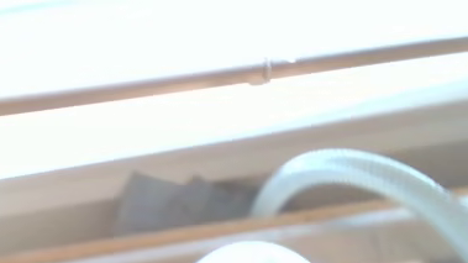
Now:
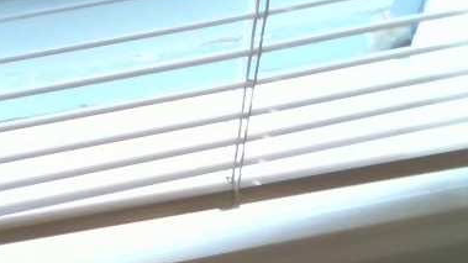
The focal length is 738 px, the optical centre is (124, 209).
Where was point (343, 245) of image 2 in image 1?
[377, 132]
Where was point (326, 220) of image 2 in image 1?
[360, 105]
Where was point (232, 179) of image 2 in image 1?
[266, 56]
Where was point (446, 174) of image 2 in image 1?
out of view
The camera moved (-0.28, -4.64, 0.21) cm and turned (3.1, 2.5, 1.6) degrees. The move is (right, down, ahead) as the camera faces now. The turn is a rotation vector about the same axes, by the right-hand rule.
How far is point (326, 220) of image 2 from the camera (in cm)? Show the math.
In image 1: (360, 105)
Lens distortion: small
Without the rotation = (360, 105) rotated by (-3.1, -2.5, -1.6) degrees = (321, 141)
Shift in y = 141 − 220 = -79 px
Pixels from centre = 141 − 209 = -68 px
Depth = (focal length × move down − pixels from centre × move ahead) ÷ shift = (738 × (-4.64) − (-68) × 0.21) ÷ (-79) = (-3424.32 − (-14.28)) ÷ (-79) = -3410.04 ÷ (-79) = 43.2 cm
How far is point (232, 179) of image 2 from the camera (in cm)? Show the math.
In image 1: (266, 56)
Lens distortion: small
Without the rotation = (266, 56) rotated by (-3.1, -2.5, -1.6) degrees = (228, 95)
Shift in y = 95 − 179 = -84 px
Pixels from centre = 95 − 209 = -114 px
Depth = (focal length × move down − pixels from centre × move ahead) ÷ shift = (738 × (-4.64) − (-114) × 0.21) ÷ (-84) = (-3424.32 − (-23.94)) ÷ (-84) = -3400.38 ÷ (-84) = 40.5 cm
